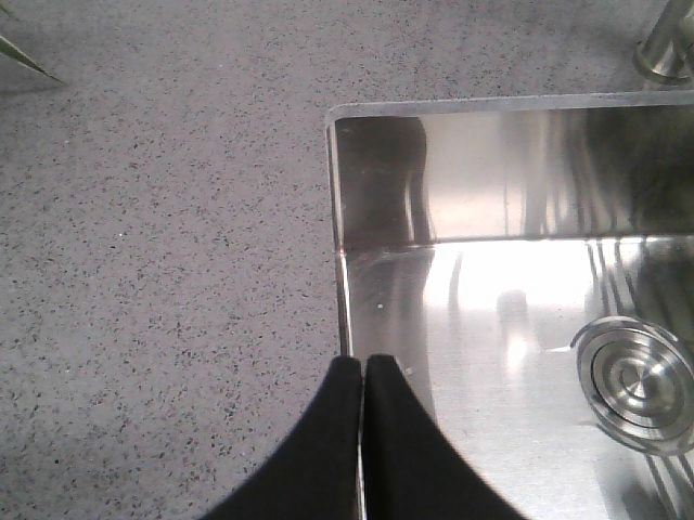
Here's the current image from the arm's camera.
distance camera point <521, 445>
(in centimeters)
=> 46.6 centimeters.
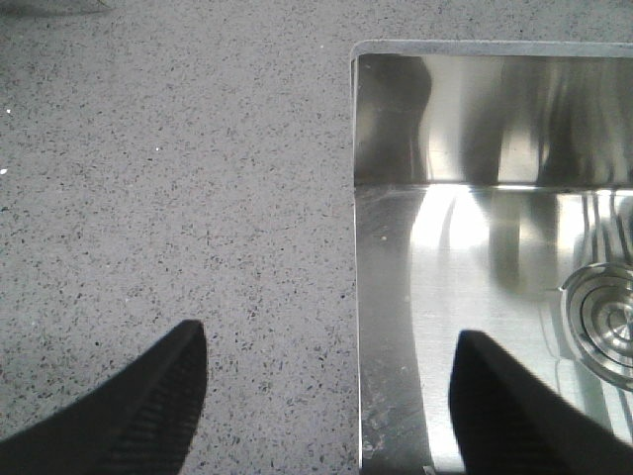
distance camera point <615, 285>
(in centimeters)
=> 46.9 centimeters.
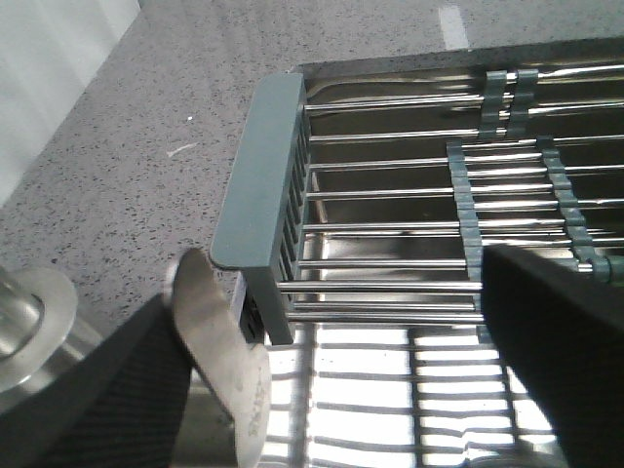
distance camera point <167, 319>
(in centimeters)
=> 10.0 centimeters.
